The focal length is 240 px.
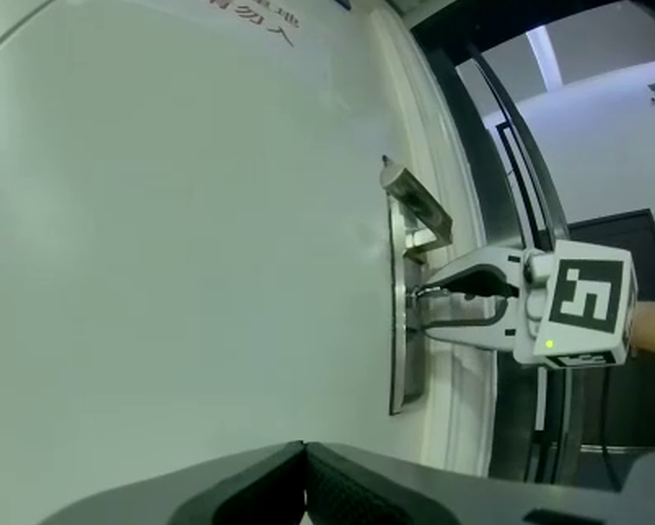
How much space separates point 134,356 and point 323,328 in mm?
138

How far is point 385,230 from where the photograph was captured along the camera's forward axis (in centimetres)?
30.1

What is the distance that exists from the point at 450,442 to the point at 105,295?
390mm

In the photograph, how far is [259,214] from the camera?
187 millimetres

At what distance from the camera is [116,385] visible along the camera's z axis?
9.2 cm

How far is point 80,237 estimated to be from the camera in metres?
0.102

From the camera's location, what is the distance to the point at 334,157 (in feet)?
0.899

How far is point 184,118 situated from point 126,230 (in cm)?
10.4

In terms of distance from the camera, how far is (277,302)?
175mm

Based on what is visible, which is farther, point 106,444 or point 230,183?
point 230,183

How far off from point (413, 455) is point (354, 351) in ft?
0.568

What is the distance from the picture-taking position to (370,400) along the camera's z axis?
0.691 feet

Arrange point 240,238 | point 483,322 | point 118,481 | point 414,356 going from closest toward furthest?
point 118,481 < point 240,238 < point 483,322 < point 414,356

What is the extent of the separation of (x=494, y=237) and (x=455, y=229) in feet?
0.955

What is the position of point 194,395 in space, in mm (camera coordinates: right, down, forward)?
(-78, 76, 118)

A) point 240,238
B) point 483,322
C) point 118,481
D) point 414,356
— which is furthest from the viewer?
point 414,356

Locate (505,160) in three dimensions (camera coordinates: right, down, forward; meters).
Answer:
(1.146, -0.702, 1.430)

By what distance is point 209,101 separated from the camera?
0.186 m

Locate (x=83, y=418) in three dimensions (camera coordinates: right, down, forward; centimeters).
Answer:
(-12.6, 7.4, 7.4)

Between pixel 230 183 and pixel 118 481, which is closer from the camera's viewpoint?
pixel 118 481

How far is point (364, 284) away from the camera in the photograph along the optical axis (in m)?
0.246

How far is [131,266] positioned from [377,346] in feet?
0.719

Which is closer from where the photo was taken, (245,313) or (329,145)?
(245,313)
